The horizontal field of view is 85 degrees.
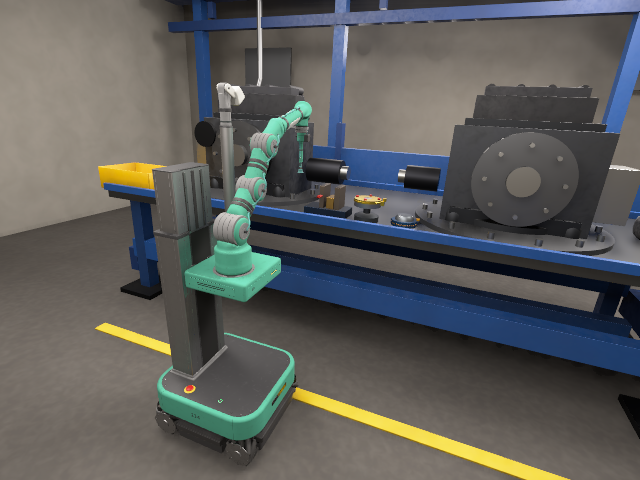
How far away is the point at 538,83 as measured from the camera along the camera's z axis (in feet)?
14.17

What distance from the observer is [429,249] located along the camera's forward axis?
188.4 centimetres

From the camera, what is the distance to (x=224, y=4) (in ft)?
18.04

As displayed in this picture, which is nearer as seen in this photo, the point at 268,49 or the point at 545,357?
the point at 545,357

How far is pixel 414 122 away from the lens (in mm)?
4972

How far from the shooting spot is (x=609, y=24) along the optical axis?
154.66 inches

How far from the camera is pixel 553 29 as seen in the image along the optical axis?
411.9 centimetres

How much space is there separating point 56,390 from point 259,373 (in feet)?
3.74

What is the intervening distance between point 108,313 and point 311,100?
4.17 meters

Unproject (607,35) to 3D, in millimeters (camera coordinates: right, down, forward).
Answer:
(3245, -2308, 3961)

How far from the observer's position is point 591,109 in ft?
6.16

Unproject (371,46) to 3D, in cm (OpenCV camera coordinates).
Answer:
(71.8, -269.8, 489.3)

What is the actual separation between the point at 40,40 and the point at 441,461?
18.028ft

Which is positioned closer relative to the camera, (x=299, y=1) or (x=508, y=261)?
(x=508, y=261)

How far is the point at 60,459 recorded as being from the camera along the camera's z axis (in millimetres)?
1509

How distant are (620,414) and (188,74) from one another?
6.89 m

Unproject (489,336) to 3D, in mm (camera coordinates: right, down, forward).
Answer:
(953, 542, 1972)

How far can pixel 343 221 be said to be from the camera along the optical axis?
6.529ft

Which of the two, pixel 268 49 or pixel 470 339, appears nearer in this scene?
pixel 470 339

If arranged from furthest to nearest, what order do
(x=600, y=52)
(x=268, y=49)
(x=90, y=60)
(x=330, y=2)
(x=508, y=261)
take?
(x=268, y=49), (x=330, y=2), (x=90, y=60), (x=600, y=52), (x=508, y=261)

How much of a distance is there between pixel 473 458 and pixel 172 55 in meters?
6.53

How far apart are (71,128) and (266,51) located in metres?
2.91

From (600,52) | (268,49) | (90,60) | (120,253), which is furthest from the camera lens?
(268,49)
